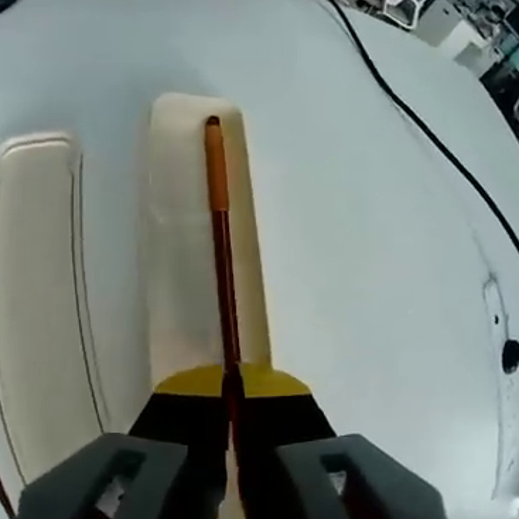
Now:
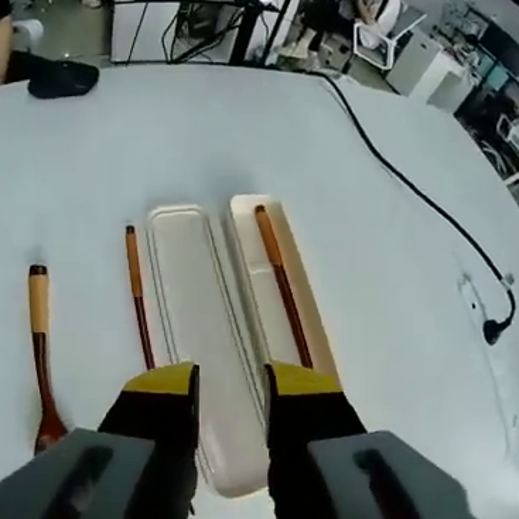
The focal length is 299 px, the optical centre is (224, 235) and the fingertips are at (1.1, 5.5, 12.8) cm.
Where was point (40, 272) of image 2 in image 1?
out of view
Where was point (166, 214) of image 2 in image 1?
[20, 147]
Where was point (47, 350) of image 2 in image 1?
out of view
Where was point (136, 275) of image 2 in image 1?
out of view
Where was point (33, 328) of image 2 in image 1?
out of view
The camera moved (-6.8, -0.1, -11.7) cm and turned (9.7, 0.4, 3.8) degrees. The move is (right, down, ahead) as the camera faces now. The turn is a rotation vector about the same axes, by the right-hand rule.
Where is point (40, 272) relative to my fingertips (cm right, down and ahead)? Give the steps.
Same point in image 1: out of view, so can't triangulate
Depth ~ 20.1 cm
Right of the camera ~ -14.5 cm
Down from the camera ~ 2.9 cm
Offset = (right, down, depth) - fingertips = (-14.5, 2.9, 20.1) - (1.1, 5.5, 12.8) = (-15.6, -2.6, 7.3) cm
Between the fingers? no
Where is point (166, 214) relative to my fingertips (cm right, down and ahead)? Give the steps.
Same point in image 1: (20, 147)
Lens distortion: too large to triangulate
Depth ~ 26.7 cm
Right of the camera = (x - centre x) * depth / focal length = (166 - 224) * 26.7 / 299 = -5.2 cm
Down from the camera = (y - centre y) * depth / focal length = (214 - 235) * 26.7 / 299 = -1.9 cm
Offset = (right, down, depth) - fingertips = (-5.2, -1.9, 26.7) - (1.1, 5.5, 12.8) = (-6.3, -7.4, 13.9) cm
Between the fingers? no
